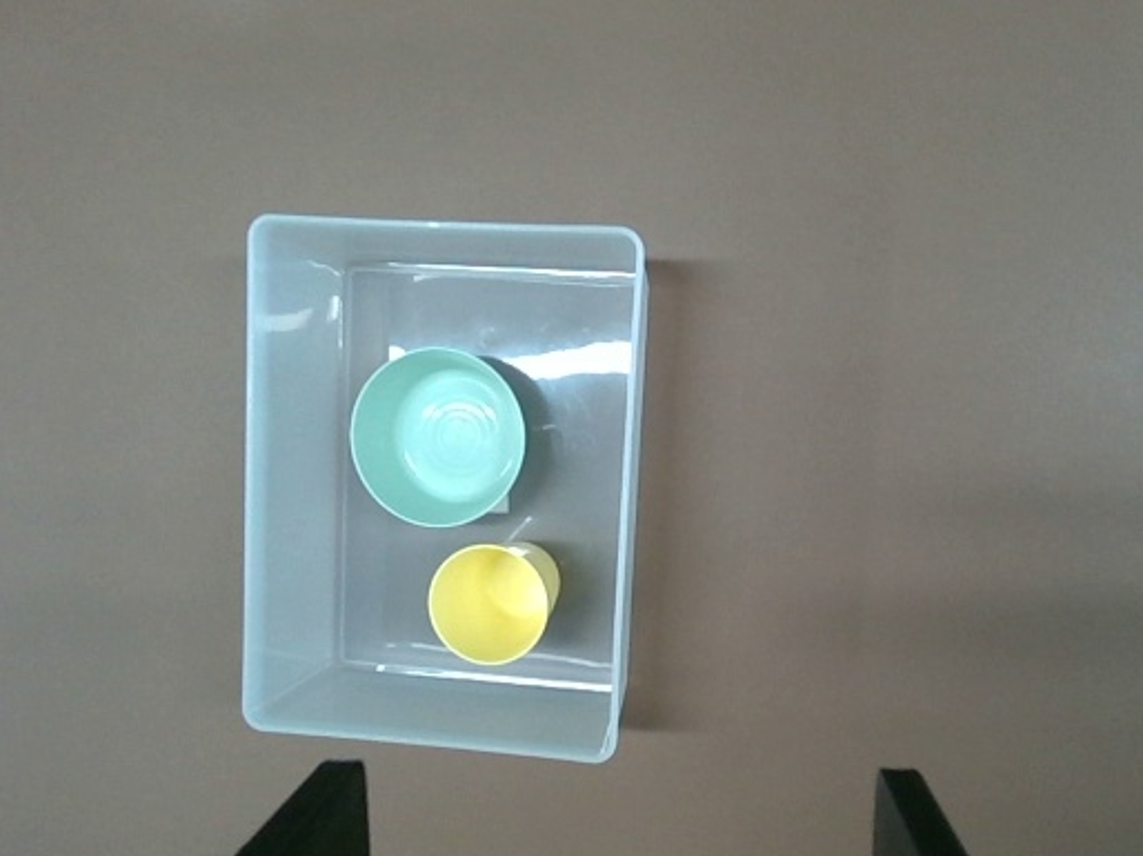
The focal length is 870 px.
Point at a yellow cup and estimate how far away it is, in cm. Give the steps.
Position in the image: (490, 592)
Endpoints: (493, 545), (493, 663)
Size in pixels = 663 - 545 = 118 px
Actual size ≈ 7.7 cm
Depth = focal length × actual size / size in pixels = 870 × 7.7 / 118 = 56.8 cm
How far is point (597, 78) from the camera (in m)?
0.590
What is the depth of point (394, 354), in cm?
62.2
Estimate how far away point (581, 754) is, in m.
0.529
